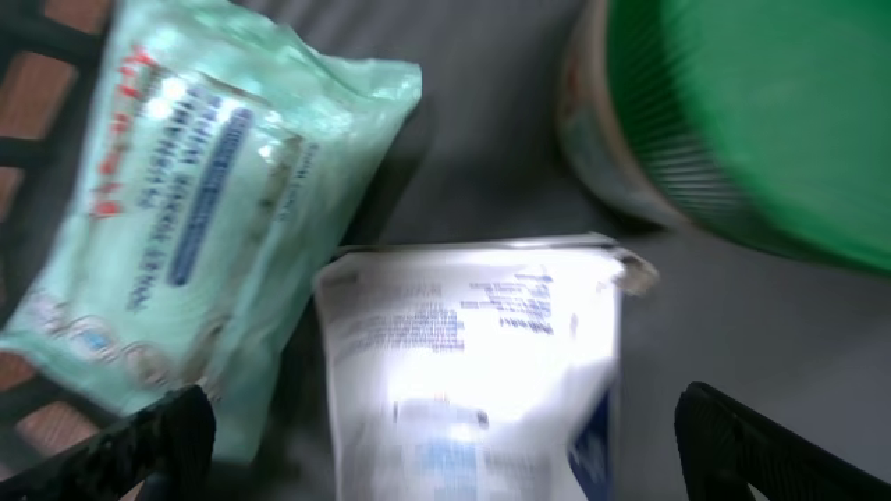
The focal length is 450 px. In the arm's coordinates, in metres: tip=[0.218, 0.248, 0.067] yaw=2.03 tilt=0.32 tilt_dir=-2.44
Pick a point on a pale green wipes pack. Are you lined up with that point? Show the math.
Pale green wipes pack: pixel (245, 124)
Where the gripper would land: (455, 339)
Offset right in the image ~ -0.049 m
Offset up in the image ~ 0.062 m
Image right, in the arm's axes = (cos(yaw), sin(yaw)) = (cos(2.03), sin(2.03)) = (-0.443, 0.896)
Image up, in the arm's axes = (-sin(yaw), cos(yaw)) = (-0.896, -0.443)
Move = offset right * image right + offset up * image up = -0.049 * (-0.443, 0.896) + 0.062 * (-0.896, -0.443) = (-0.034, -0.071) m
New position = tip + move = (0.218, 0.248) + (-0.034, -0.071) = (0.184, 0.177) m
Distance to move = sqrt((-0.034)**2 + (-0.071)**2) = 0.079 m
Lined up (within 0.02 m)? 0.079 >= 0.02, so no
